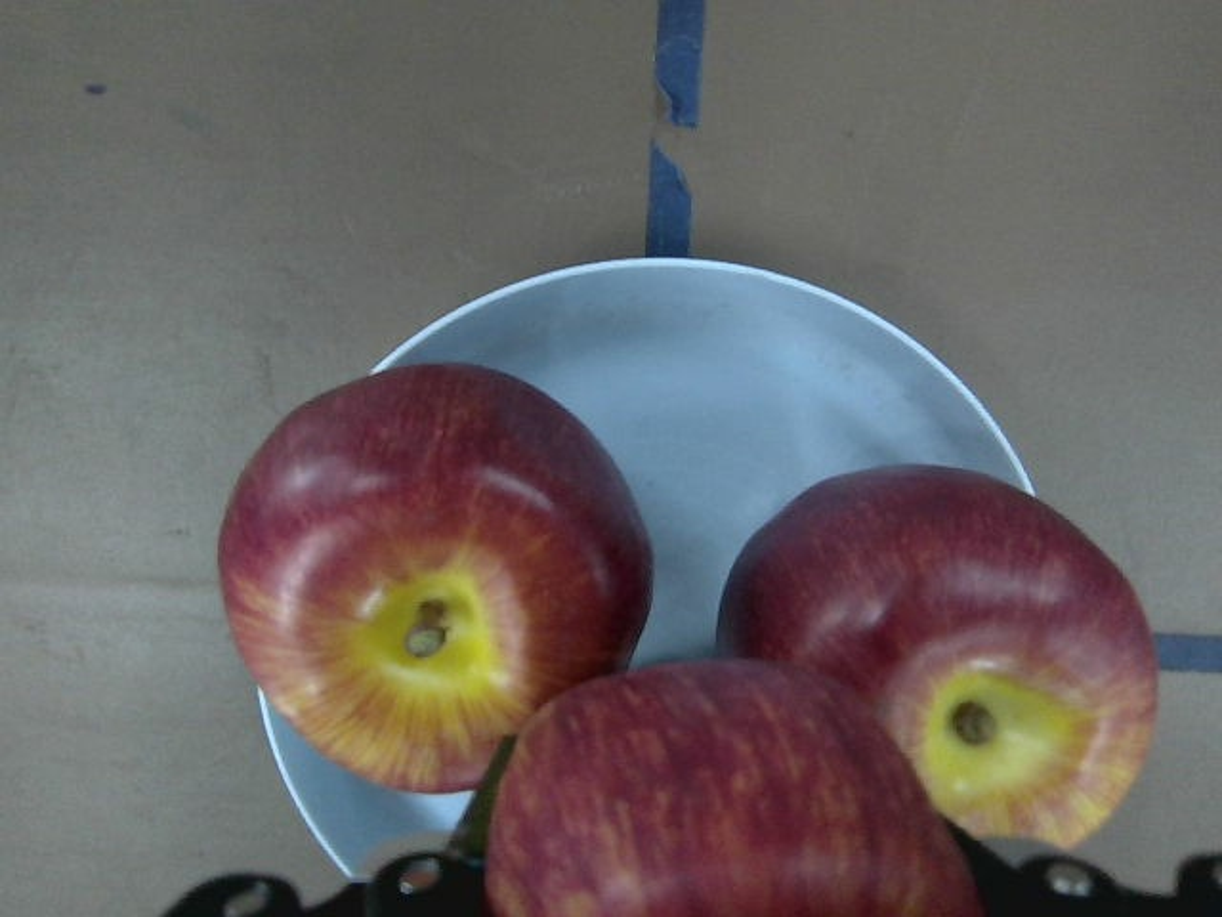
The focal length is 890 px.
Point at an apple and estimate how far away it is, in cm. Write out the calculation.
Location: (434, 554)
Edges: (264, 692), (590, 433)
Size in the image = √((590 - 264)² + (692 - 433)²) = 416 px
Actual size ≈ 7.1 cm
Depth = focal length × actual size / size in the image = 890 × 7.1 / 416 = 15.2 cm
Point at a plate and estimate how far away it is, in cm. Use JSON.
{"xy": [736, 383], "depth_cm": 20.0}
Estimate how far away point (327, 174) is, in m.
0.197
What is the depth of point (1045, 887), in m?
0.107
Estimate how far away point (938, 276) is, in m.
0.203
